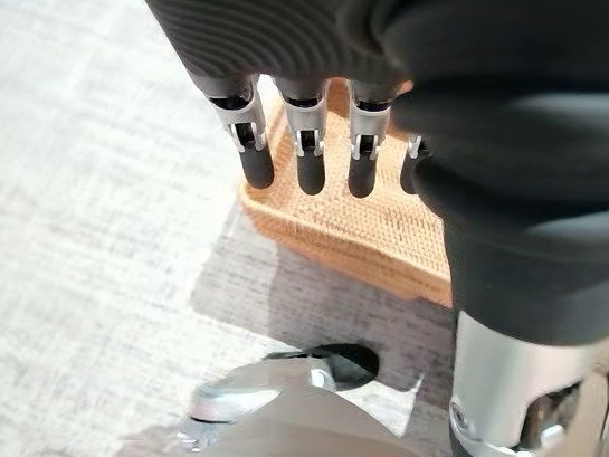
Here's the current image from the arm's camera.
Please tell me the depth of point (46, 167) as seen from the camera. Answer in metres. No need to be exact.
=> 0.69
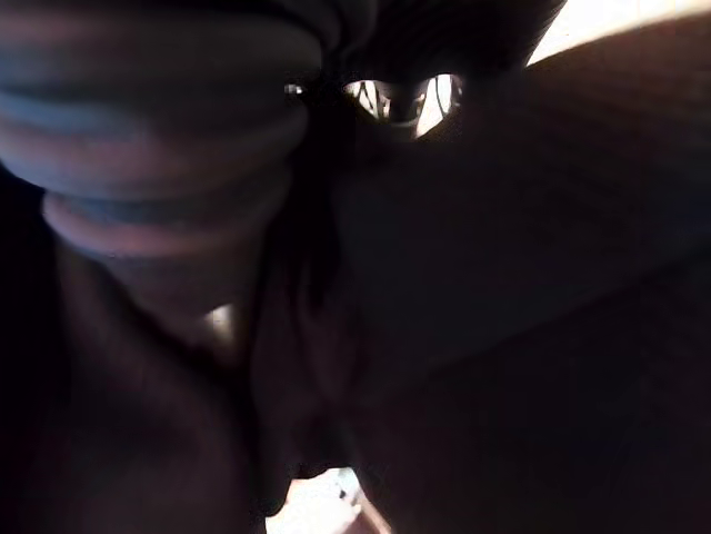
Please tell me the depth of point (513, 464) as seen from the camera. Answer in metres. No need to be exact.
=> 0.07
